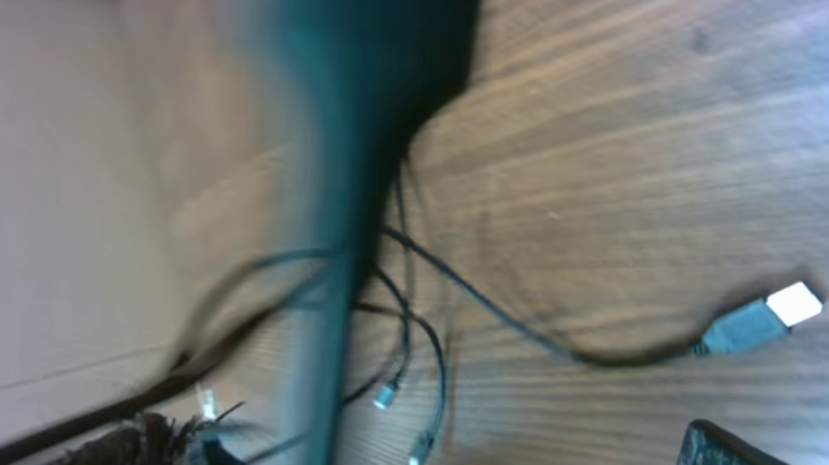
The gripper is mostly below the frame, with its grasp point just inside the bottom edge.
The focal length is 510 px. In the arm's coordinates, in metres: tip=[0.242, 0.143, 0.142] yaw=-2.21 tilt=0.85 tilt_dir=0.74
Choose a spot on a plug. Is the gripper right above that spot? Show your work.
Plug: pixel (759, 322)
Going straight down, the gripper lands at: (738, 276)
Gap right in the picture ≈ 0.011 m
Gap up in the picture ≈ -0.016 m
Picture right, in the arm's axes = (cos(yaw), sin(yaw)) = (cos(-2.21), sin(-2.21)) = (-0.597, -0.803)
Picture up, in the arm's axes = (-sin(yaw), cos(yaw)) = (0.803, -0.597)
Move = gap right * picture right + gap up * picture up = 0.011 * (-0.597, -0.803) + (-0.016) * (0.803, -0.597) = (-0.019, 0.001) m
Goal = tip + move = (0.242, 0.143) + (-0.019, 0.001) = (0.223, 0.144) m
Distance to move = sqrt((-0.019)^2 + 0.001^2) = 0.019 m
Lined up (within 0.02 m)? 0.019 < 0.02, so yes
